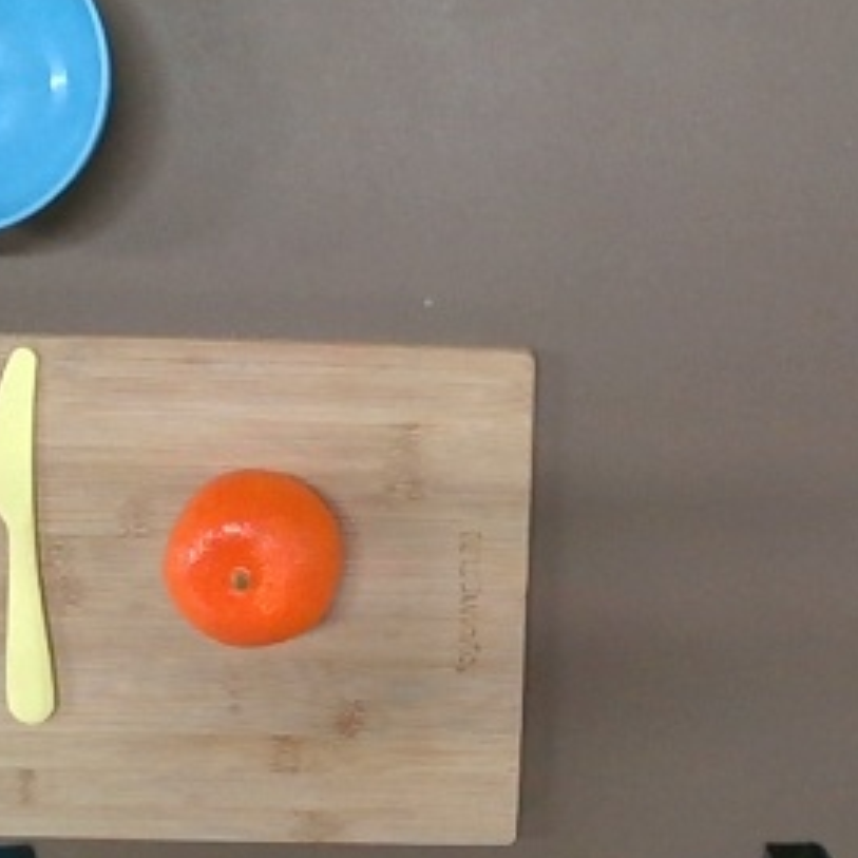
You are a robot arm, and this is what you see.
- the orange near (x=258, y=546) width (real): 3in.
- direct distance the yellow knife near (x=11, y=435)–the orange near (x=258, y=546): 5in.
